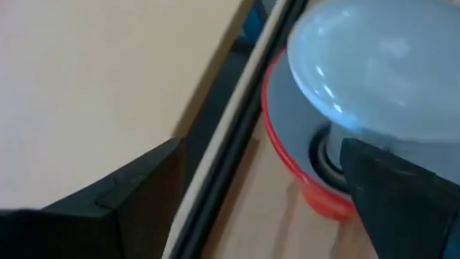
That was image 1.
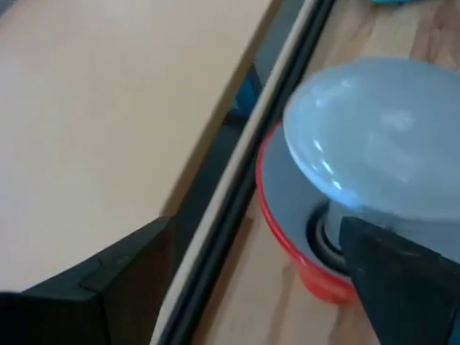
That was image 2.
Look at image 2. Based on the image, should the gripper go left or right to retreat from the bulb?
left
